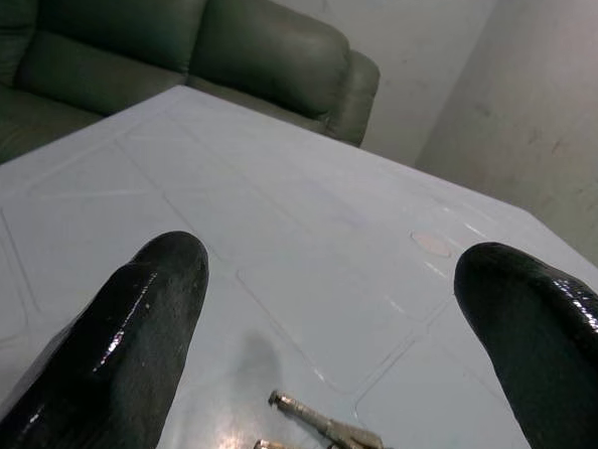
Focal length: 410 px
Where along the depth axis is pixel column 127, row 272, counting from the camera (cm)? 8 cm.
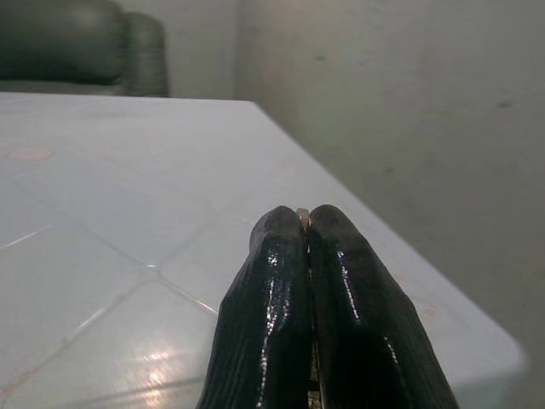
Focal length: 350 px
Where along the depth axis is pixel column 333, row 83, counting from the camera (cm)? 90 cm.
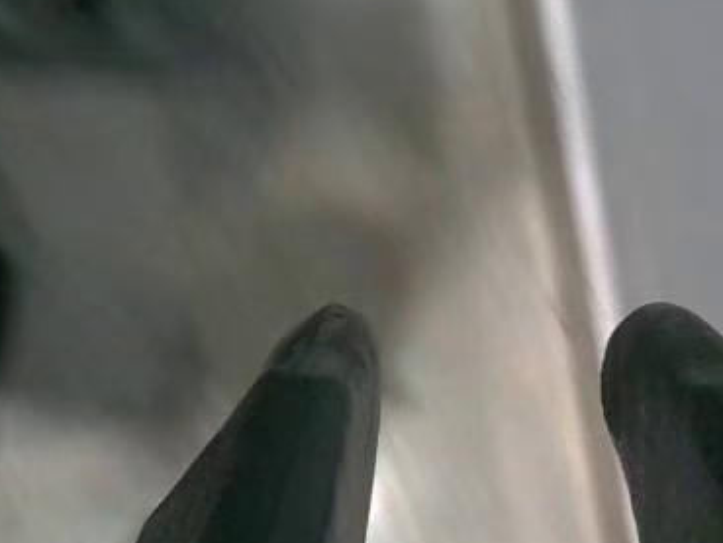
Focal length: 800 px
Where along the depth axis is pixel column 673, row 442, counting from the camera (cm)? 7 cm.
